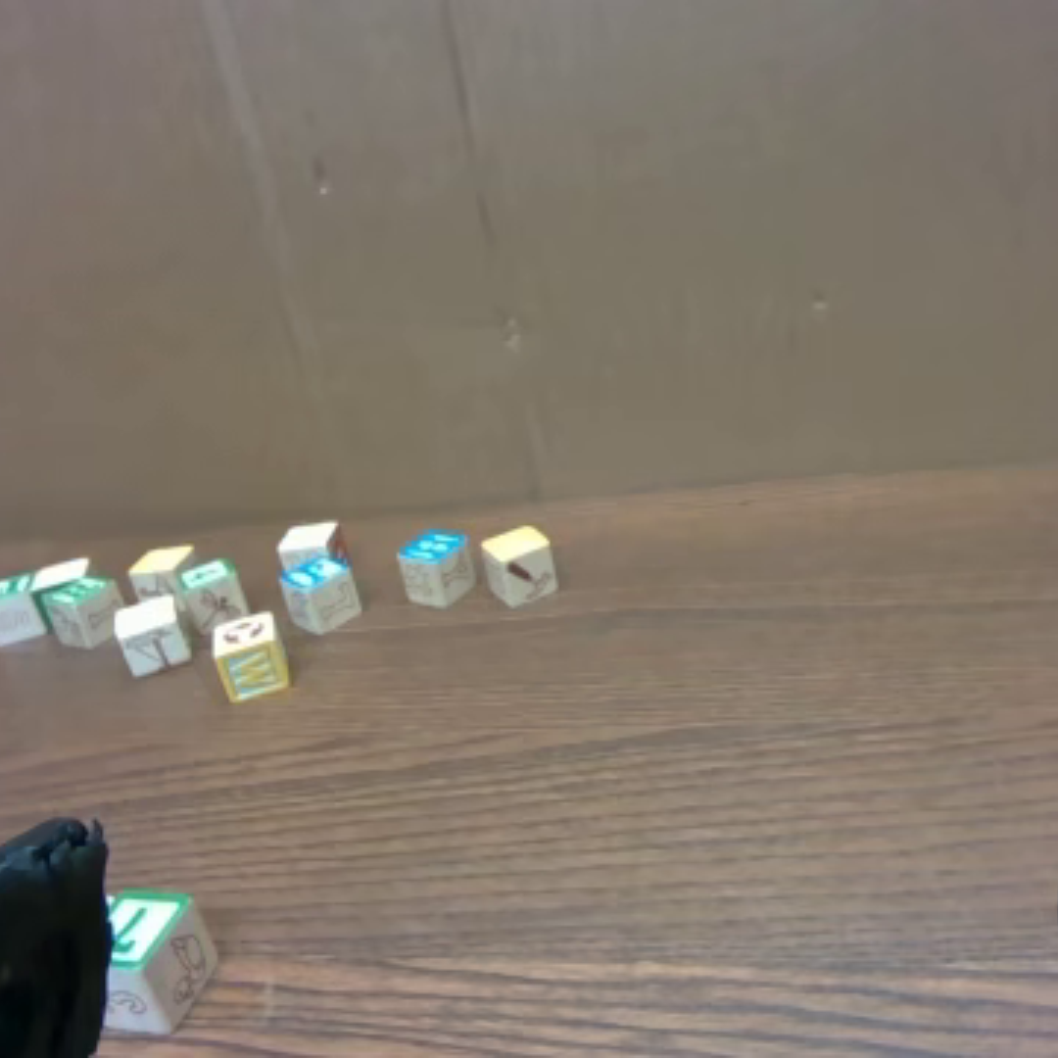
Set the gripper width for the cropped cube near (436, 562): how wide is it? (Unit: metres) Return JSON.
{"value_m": 0.040}
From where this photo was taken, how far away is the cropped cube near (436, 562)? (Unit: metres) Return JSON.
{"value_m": 0.530}
